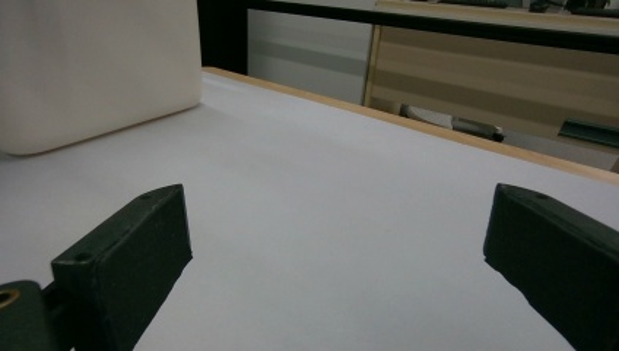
1. Compute the norm of the vector from the surface at <504, 170> to the surface at <448, 108>. Give it in m.
1.155
2. Compute the norm of the vector from the surface at <117, 170> to the surface at <381, 217>. Give it in m.
0.253
3. Compute the norm of the vector from the surface at <590, 27> to the surface at <603, 78>. Give it in m.
0.176
4. Depth to the surface at <117, 170>, please. Give it in m.
0.305
5. Say the depth of the surface at <603, 78>. Give it in m.
1.063
6. Compute the depth of the surface at <448, 108> in camera coordinates. Give it in m.
1.395
